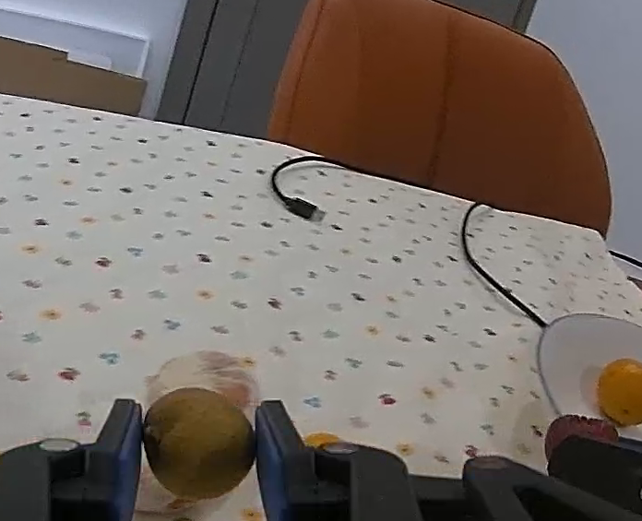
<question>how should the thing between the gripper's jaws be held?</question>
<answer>gently, so it doesn't get bruised</answer>
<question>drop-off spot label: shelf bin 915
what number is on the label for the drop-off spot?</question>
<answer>bin 915</answer>
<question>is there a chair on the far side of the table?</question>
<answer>yes, there's a chair behind the table.</answer>
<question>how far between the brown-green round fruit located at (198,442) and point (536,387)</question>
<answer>Measured point to point, the brown-green round fruit located at (198,442) and point (536,387) are 280 mm apart.</answer>
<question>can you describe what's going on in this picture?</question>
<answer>a gripper is holding a round brownish-green fruit over a table with a white cloth covered in small colorful spots. a black cable lies across the cloth, and a pale plate with a yellow-orange fruit sits off to the right. an orange-brown chair stands behind the table.</answer>
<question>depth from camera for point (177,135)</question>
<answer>Point (177,135) lies at roughly 515 mm from the camera.</answer>
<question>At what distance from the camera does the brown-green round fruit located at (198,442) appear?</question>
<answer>The picture puts the brown-green round fruit located at (198,442) at a depth of 133 mm.</answer>
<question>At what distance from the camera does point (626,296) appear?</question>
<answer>Along the camera's viewing axis, point (626,296) is 564 mm out.</answer>
